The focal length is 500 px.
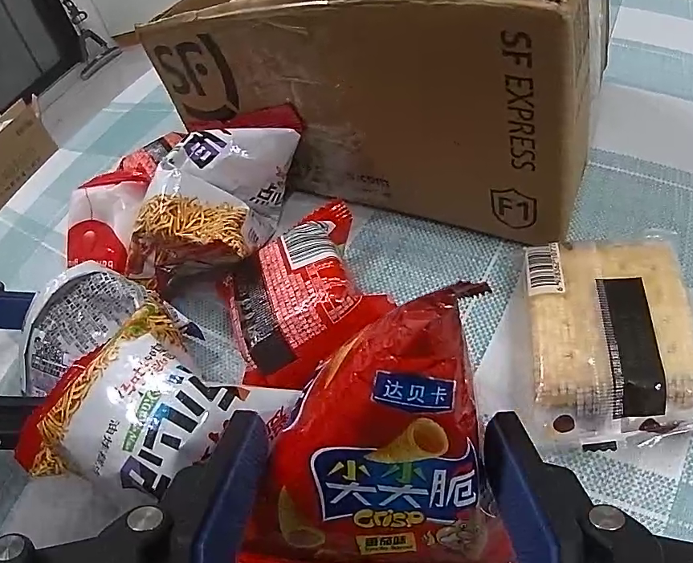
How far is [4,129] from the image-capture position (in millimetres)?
1141

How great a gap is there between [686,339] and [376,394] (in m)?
0.106

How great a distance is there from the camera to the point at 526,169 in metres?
0.155

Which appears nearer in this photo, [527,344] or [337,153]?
[527,344]

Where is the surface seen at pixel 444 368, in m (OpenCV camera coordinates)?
(0.019, 0.017, 0.094)

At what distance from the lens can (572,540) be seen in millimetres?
69

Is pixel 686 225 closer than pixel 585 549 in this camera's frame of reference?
No

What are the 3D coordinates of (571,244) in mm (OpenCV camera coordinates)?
(80, -14, 163)

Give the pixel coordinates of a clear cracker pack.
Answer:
(612, 340)

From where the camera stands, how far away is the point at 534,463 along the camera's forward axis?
0.299ft

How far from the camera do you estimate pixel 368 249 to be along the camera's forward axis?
20.9 centimetres

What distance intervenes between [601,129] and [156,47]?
0.738 feet

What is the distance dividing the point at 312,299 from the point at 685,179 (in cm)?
17.9

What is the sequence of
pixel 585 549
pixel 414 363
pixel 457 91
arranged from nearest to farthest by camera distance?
pixel 585 549
pixel 414 363
pixel 457 91

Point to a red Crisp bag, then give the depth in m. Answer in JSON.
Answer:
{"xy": [393, 463], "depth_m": 0.098}

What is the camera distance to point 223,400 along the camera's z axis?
0.131m

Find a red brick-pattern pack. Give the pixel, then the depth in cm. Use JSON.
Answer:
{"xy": [290, 294], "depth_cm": 16.4}

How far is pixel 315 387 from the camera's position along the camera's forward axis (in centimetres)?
11.0

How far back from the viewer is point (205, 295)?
0.218 metres

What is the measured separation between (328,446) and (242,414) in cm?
2.7
